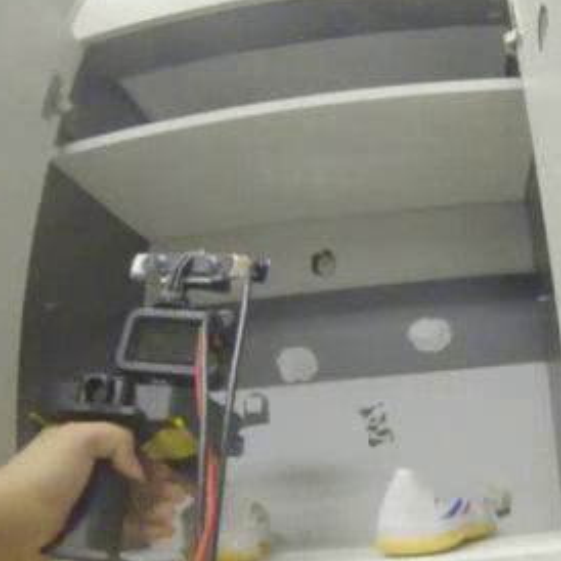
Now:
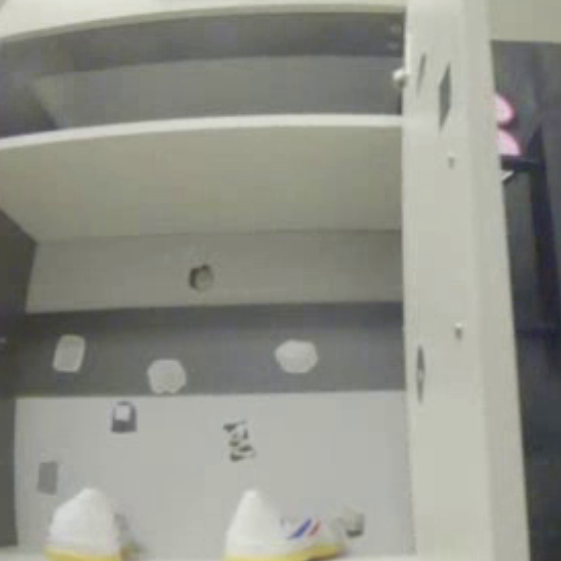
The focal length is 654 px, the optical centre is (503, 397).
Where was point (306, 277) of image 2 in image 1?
[431, 254]
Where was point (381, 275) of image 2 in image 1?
[511, 245]
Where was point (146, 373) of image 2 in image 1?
[276, 363]
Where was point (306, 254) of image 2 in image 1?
[430, 231]
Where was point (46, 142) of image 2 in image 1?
[148, 134]
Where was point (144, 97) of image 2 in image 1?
[241, 87]
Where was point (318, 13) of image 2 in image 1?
out of view
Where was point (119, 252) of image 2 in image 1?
[236, 244]
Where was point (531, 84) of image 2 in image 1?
out of view
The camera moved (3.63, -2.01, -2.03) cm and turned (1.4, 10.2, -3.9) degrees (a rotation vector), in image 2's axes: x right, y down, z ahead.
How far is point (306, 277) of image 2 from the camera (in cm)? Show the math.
In image 1: (431, 254)
Lens distortion: too large to triangulate
Depth by eye ≈ 78.9 cm
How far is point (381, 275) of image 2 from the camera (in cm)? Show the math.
In image 1: (511, 245)
Lens distortion: too large to triangulate
Depth by eye ≈ 81.2 cm
